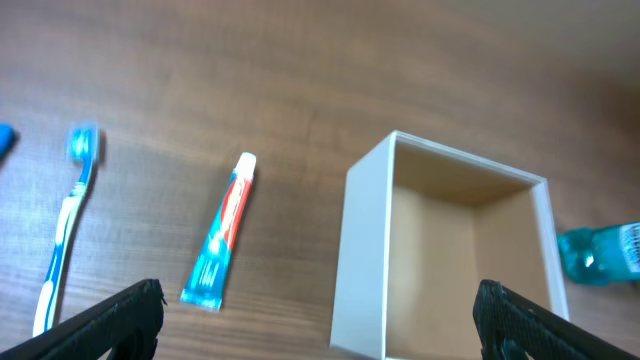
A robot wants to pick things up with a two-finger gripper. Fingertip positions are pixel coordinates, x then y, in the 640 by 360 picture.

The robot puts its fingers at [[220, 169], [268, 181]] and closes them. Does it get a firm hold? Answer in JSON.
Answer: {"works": false, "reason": "off_balance"}

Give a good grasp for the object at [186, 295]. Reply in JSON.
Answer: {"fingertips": [[200, 221], [248, 232]]}

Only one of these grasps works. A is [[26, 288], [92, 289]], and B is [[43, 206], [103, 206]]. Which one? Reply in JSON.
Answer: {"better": "B", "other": "off_balance"}

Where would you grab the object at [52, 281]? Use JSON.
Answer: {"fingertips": [[47, 217], [92, 217]]}

